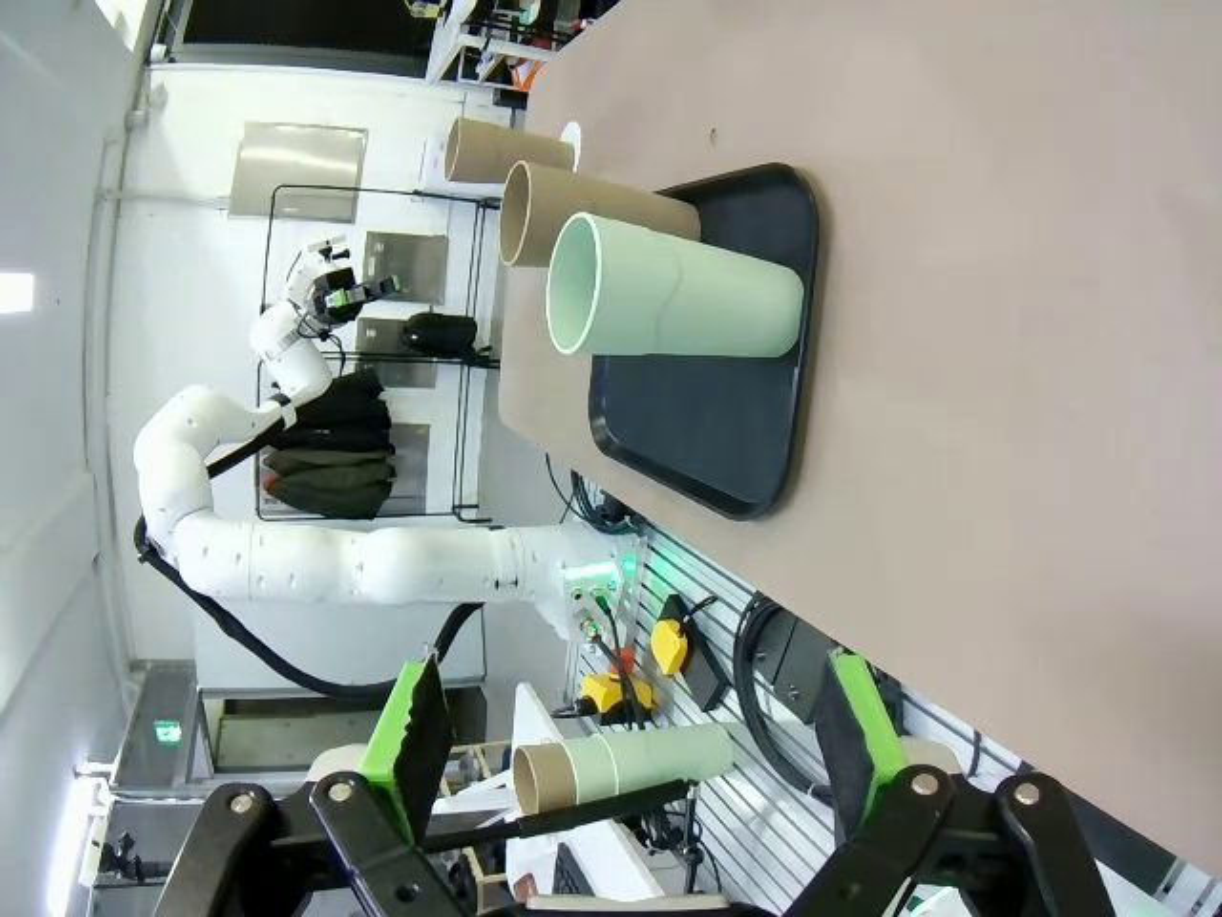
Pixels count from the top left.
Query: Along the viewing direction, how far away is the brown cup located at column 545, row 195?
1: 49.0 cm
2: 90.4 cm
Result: 1
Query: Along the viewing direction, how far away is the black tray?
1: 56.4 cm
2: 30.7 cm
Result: 1
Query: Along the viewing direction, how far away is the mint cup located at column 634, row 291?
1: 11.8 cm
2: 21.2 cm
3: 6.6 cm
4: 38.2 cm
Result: 4
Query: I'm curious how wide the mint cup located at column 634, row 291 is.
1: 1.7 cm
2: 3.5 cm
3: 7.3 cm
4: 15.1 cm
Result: 3
